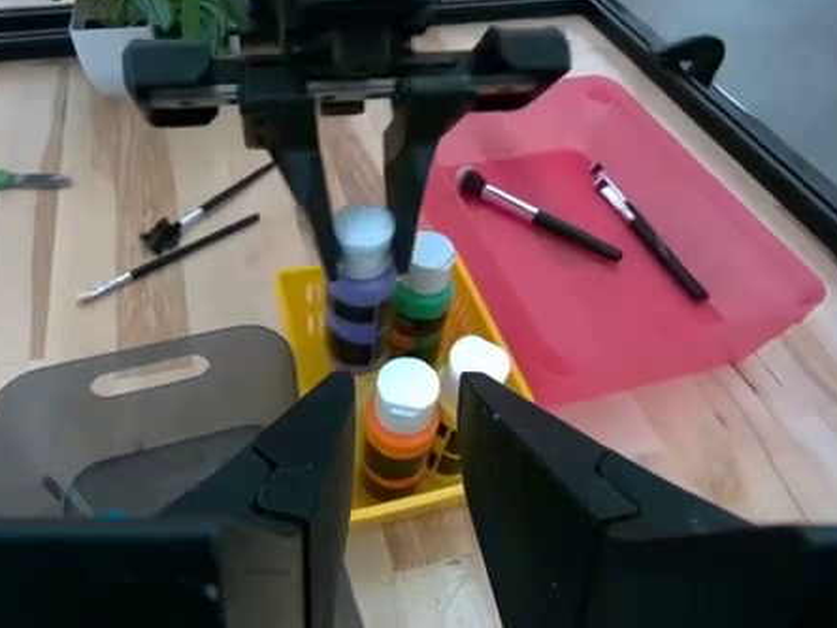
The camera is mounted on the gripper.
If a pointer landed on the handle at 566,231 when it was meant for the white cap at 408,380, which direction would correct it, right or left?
left
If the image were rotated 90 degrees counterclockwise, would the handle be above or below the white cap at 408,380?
above
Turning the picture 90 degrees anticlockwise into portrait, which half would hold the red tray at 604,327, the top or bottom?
top
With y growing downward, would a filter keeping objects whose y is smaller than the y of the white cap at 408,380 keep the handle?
yes
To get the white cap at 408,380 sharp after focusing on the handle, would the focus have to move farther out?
no
